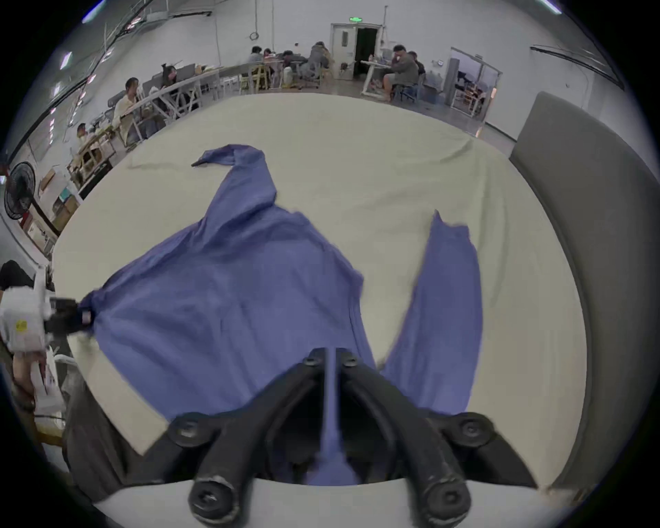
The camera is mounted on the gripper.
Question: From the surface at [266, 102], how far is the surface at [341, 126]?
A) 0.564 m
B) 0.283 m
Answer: A

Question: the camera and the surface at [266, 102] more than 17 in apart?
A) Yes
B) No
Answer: A

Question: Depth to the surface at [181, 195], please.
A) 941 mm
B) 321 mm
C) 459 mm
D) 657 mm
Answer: B

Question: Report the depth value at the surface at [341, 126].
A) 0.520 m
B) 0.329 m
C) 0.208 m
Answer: A

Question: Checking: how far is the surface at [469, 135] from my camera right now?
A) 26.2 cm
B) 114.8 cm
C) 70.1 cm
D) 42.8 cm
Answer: C

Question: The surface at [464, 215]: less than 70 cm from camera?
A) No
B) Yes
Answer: B

